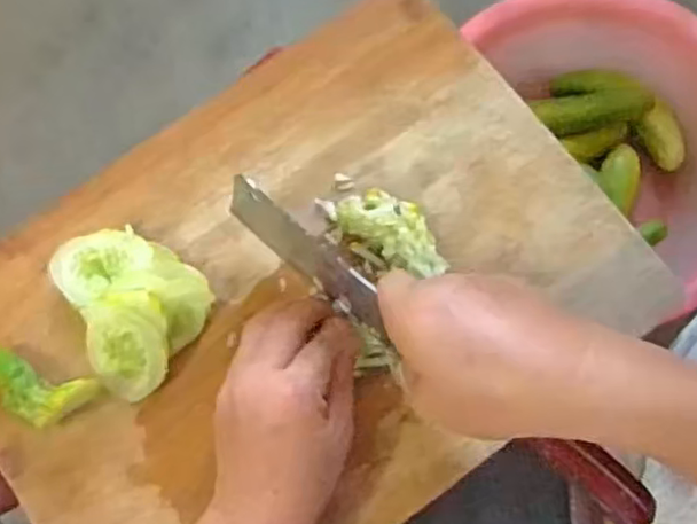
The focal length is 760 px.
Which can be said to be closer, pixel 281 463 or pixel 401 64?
pixel 281 463

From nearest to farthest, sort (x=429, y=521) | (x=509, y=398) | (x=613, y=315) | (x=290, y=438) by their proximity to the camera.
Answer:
(x=509, y=398), (x=290, y=438), (x=613, y=315), (x=429, y=521)

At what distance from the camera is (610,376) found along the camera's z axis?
317mm

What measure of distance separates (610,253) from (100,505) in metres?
0.334

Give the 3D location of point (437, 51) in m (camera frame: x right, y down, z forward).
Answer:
(0.058, -0.138, 0.501)

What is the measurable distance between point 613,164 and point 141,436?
59.7cm

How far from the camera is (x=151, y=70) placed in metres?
0.954

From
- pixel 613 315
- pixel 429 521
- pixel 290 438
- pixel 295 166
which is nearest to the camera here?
pixel 290 438

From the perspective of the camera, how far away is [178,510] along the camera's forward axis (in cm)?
43.8

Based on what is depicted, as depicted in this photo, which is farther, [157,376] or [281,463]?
[157,376]

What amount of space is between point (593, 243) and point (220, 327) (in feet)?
0.763

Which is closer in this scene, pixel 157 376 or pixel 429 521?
pixel 157 376

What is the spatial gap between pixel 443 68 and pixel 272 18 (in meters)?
0.498

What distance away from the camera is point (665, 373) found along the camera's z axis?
0.314 meters

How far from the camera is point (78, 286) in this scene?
460 millimetres

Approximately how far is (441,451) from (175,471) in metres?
0.155

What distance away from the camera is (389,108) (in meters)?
0.497

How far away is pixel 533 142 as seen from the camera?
1.595 feet

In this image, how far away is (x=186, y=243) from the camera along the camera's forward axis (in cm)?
47.7

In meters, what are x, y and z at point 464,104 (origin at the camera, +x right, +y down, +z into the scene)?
(0.075, -0.100, 0.488)

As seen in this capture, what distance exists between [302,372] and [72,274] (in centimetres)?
16.6

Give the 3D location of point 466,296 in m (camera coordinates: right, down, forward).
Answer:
(0.054, 0.016, 0.350)

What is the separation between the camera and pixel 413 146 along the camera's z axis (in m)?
0.490
